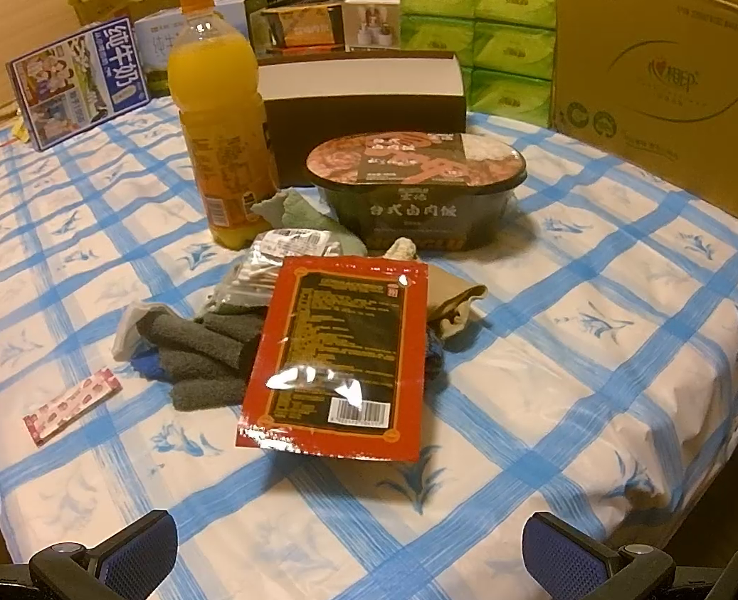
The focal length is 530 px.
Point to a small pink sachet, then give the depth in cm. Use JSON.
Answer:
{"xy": [69, 406], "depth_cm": 38.5}

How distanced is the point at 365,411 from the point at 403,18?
2.422 ft

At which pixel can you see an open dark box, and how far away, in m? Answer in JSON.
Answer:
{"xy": [361, 96], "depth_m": 0.570}

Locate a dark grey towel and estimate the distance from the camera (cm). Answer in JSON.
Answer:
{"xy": [206, 365], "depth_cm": 39.3}

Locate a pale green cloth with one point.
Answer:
(307,217)

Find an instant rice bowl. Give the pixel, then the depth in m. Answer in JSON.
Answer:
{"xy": [415, 188], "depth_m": 0.465}

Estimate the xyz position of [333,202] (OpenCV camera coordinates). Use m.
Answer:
(-0.033, -0.094, 0.505)

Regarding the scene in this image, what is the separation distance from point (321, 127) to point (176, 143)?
0.369m

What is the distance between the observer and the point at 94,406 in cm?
38.8

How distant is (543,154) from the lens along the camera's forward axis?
70.0 centimetres

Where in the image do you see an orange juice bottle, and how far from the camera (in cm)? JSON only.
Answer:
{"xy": [222, 124], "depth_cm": 47.6}

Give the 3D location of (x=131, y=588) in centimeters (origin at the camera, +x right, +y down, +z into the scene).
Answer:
(-5.4, 6.3, 9.9)

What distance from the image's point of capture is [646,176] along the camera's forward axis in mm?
637

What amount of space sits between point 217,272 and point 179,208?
173mm

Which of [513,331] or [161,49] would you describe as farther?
[161,49]

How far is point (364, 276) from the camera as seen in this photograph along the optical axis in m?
0.386

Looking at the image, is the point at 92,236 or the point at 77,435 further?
the point at 92,236

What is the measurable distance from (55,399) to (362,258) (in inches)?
11.11

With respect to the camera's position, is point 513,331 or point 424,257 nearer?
point 513,331

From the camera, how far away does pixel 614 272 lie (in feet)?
1.593

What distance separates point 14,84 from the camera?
852mm

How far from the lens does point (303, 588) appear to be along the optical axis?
0.878ft

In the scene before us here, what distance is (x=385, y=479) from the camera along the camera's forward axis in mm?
325
